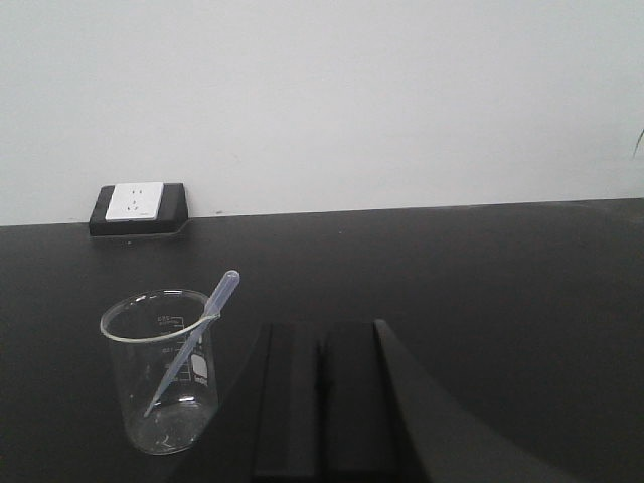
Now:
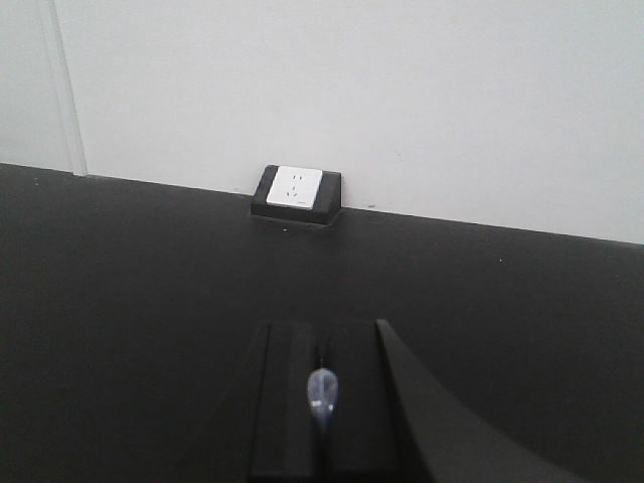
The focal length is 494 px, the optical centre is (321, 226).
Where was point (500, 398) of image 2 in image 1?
[348, 320]
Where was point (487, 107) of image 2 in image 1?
[306, 102]
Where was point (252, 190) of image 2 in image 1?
[88, 215]
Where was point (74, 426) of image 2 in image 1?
out of view
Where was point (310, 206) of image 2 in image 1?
[154, 216]
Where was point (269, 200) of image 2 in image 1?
[108, 217]
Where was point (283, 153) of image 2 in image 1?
[118, 173]
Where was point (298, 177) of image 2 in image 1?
[137, 192]
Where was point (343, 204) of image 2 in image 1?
[190, 214]
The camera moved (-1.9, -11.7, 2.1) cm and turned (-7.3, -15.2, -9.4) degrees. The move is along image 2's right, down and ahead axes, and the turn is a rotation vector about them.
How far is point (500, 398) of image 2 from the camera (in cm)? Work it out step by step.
Match in image 1: (348, 320)
Lens distortion: small
With the camera's turn undone = (348, 320) rotated by (7.3, 15.2, 9.4) degrees = (471, 273)
Shift in y = 273 − 398 = -125 px
Pixels from centre = 273 − 226 = 47 px
Depth = (focal length × move down − pixels from centre × move ahead) ÷ shift = (494 × (-11.7) − 47 × 2.1) ÷ (-125) = (-5779.8 − 98.7) ÷ (-125) = -5878.5 ÷ (-125) = 47.0 cm
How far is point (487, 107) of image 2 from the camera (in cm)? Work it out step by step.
Match in image 1: (306, 102)
Lens distortion: small
With the camera's turn undone = (306, 102) rotated by (7.3, 15.2, 9.4) degrees = (469, 37)
Shift in y = 37 − 107 = -70 px
Pixels from centre = 37 − 226 = -189 px
Depth = (focal length × move down − pixels from centre × move ahead) ÷ shift = (494 × (-11.7) − (-189) × 2.1) ÷ (-70) = (-5779.8 − (-396.9)) ÷ (-70) = -5382.9 ÷ (-70) = 76.9 cm
